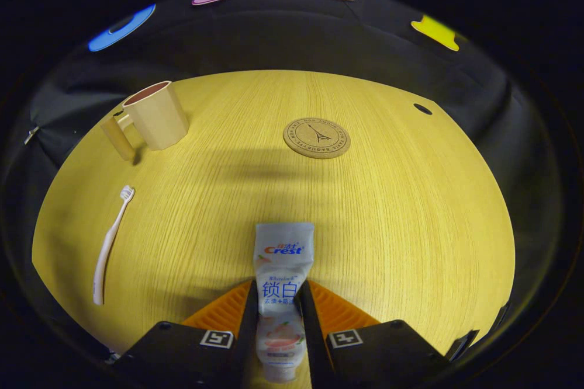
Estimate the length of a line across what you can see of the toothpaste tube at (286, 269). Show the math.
Real size ≈ 4.1 cm
Edges: (255, 269), (309, 269)
Apparent size = 309 - 255 = 54 px
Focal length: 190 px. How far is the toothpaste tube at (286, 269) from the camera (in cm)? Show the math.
Depth = focal length · real size / apparent size = 190 · 4.1 / 54 = 14.4 cm
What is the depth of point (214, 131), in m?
0.25
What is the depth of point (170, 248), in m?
0.16
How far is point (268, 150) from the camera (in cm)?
22.8
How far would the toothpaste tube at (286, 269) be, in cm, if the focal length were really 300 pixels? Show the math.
Depth = focal length · real size / apparent size = 300 · 4.1 / 54 = 22.8 cm
